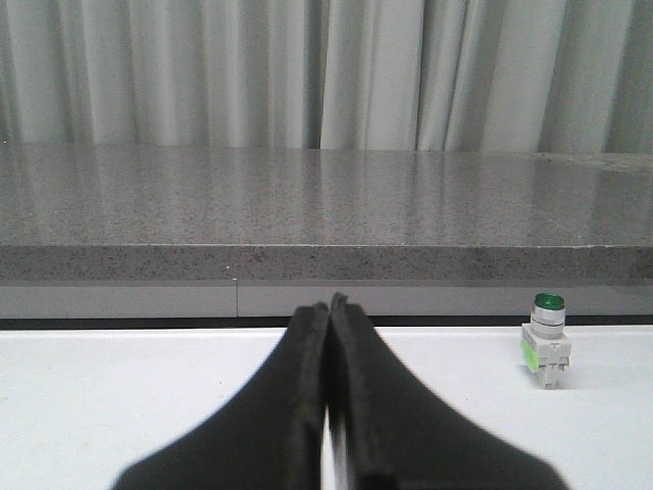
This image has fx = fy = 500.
Between the spot at (x=31, y=404) and the spot at (x=235, y=138), which is nearer the lens?
spot at (x=31, y=404)
depth from camera for the spot at (x=133, y=41)
In cm, please. Digits only.
106.7
Is the gap between the camera and the spot at (x=396, y=66) smaller than 50 cm? (yes/no)
no
Need to know how much deeper the spot at (x=604, y=27) is than the spot at (x=118, y=300). In cm, please. Digits only.
58.9
Tell me the distance between the spot at (x=235, y=138) and the spot at (x=118, y=300). In cm, please. Digits only.
64.0
Can you tell how far the spot at (x=485, y=40) is from the camera, in cm? Digits only.
109.9
Measure the straight-line distance from the spot at (x=396, y=66) to the spot at (x=133, y=41). In cm, please. Digits only.
56.1
